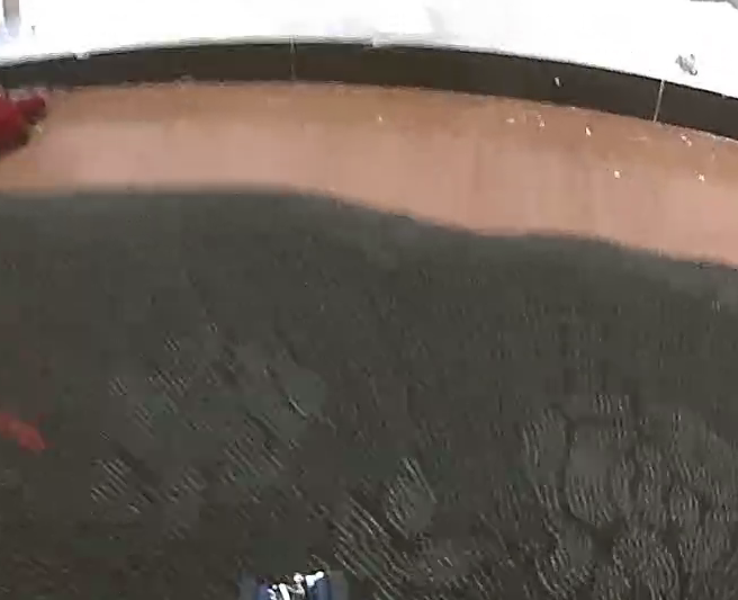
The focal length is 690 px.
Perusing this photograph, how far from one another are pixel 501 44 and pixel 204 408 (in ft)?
4.34

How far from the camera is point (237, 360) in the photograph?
0.27 meters

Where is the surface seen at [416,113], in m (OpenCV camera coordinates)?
(0.104, -0.392, 1.406)

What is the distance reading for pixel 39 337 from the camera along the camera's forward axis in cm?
28.4

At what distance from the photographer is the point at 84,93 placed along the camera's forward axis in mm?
1551

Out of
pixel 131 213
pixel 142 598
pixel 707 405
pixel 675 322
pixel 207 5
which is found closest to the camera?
pixel 142 598

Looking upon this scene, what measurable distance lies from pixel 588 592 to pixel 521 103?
1386 mm

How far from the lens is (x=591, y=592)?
0.20m

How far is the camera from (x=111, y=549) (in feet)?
0.68

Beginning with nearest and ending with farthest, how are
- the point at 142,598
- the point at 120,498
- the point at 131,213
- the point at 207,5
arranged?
the point at 142,598
the point at 120,498
the point at 131,213
the point at 207,5

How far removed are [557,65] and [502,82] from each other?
0.13 metres

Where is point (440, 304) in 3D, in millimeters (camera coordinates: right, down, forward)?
(31, 2, 297)

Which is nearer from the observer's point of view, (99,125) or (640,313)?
(640,313)

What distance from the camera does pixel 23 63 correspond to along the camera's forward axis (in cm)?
152.9

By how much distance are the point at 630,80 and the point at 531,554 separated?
54.59 inches

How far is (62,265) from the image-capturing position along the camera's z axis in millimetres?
322

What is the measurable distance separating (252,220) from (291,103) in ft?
3.85

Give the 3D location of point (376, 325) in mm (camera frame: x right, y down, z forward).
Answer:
(3, 11, 287)

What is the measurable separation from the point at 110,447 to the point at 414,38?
4.387 ft

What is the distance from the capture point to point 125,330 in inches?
11.26

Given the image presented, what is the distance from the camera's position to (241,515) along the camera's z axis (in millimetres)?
219

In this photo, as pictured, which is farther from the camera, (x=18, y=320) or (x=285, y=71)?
(x=285, y=71)

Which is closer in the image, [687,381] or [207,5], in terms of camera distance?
[687,381]
